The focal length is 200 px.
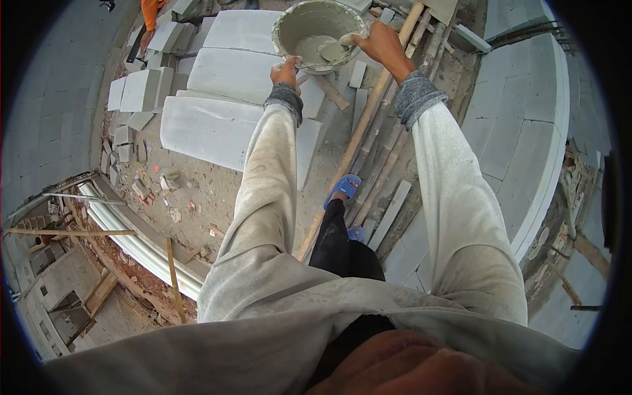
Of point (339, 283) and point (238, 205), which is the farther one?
point (238, 205)

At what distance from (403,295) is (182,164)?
6.821 ft

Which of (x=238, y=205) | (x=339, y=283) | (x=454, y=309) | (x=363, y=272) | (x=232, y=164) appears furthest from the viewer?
(x=363, y=272)

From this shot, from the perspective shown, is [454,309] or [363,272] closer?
[454,309]

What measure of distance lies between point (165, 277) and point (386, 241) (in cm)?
225.1

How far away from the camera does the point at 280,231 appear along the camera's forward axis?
0.319m

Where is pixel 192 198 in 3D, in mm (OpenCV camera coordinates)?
(-1163, -47, 1786)

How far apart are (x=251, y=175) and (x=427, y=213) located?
29.4cm

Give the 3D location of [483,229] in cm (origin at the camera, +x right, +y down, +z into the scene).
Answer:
(21.9, 3.3, 18.3)

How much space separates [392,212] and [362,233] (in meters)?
0.274

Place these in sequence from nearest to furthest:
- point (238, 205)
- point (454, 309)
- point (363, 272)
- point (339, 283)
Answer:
point (454, 309) → point (339, 283) → point (238, 205) → point (363, 272)

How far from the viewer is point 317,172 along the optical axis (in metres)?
1.479

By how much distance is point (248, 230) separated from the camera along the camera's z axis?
0.273m

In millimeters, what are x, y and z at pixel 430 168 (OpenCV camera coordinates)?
(183, -52, 263)

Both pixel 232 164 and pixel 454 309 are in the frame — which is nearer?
pixel 454 309

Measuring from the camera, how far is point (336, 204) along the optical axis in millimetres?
1093

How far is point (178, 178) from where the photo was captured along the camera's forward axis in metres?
1.666

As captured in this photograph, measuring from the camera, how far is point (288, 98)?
0.377m

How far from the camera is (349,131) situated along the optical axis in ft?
4.471

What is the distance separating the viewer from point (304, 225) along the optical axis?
5.415 feet

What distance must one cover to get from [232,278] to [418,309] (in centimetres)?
20.1

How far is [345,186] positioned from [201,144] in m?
0.848

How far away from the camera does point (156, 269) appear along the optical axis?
177.0cm
